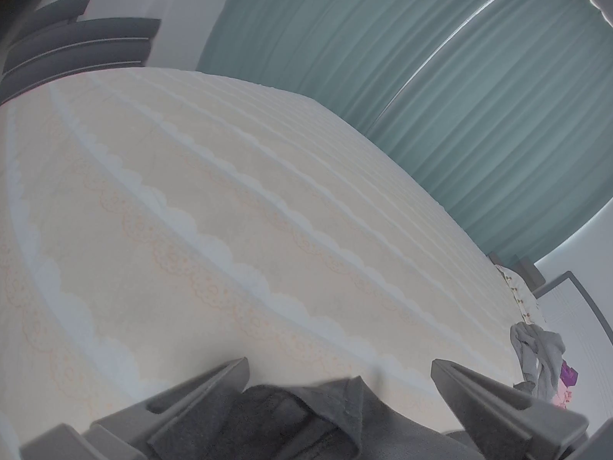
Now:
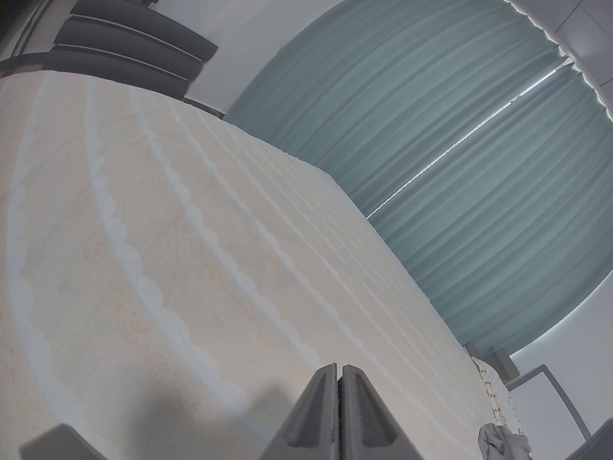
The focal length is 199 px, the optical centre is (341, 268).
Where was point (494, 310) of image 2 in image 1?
[514, 216]
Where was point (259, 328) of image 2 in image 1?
[242, 196]
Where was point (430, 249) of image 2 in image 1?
[438, 157]
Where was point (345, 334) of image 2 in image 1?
[343, 210]
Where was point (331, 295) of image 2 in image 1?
[324, 180]
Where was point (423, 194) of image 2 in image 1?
[419, 99]
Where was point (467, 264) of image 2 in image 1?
[480, 168]
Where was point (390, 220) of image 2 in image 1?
[390, 134]
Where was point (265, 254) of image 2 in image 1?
[244, 147]
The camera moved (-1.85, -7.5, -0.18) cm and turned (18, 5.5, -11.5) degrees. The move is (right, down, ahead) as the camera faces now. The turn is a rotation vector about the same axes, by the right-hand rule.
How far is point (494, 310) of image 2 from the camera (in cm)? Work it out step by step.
Match in image 1: (514, 216)
Lens distortion: too large to triangulate
Depth ≈ 129.1 cm
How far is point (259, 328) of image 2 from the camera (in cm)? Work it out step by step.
Match in image 1: (242, 196)
Lens distortion: too large to triangulate
Depth ≈ 15.0 cm
